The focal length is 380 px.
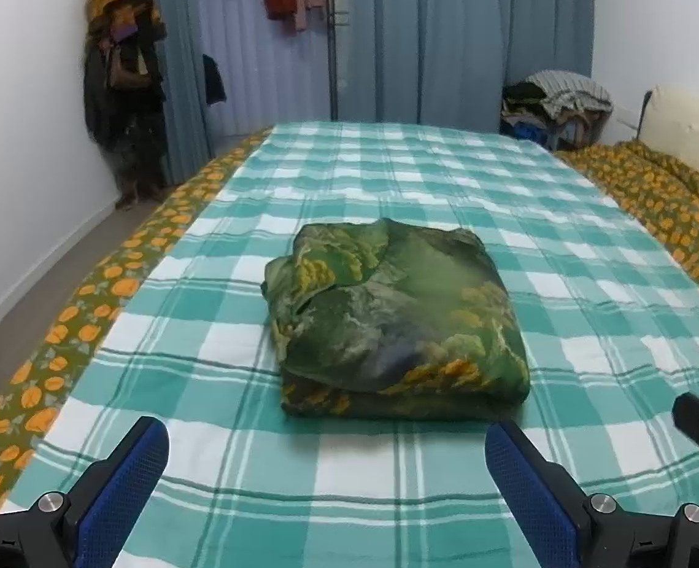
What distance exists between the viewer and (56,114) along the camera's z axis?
1.514 meters

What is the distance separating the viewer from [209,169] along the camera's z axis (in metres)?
1.075

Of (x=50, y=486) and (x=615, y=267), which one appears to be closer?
(x=50, y=486)

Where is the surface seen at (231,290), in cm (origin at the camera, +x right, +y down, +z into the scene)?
(-17.2, 0.8, 53.6)

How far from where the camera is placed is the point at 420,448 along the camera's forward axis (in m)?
0.328

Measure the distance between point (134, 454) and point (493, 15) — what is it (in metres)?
2.637

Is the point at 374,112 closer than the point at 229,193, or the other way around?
the point at 229,193

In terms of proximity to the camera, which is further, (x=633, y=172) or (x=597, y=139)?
(x=597, y=139)

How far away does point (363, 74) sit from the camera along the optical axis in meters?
2.171

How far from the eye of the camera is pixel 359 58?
211.2 cm

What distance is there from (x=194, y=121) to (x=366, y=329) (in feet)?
8.376

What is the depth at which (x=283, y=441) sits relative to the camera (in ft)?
1.091

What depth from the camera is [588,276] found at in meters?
0.610

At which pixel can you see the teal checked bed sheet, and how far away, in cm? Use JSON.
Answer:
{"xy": [328, 515], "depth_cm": 27.1}

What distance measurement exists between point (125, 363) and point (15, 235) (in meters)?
1.781

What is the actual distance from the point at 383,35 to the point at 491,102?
2.562 ft

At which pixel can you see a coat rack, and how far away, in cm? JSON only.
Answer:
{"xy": [126, 73], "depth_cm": 162.1}

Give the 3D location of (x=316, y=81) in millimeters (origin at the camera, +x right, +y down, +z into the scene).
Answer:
(-294, -2053, 3448)

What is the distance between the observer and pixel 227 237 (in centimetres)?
68.0
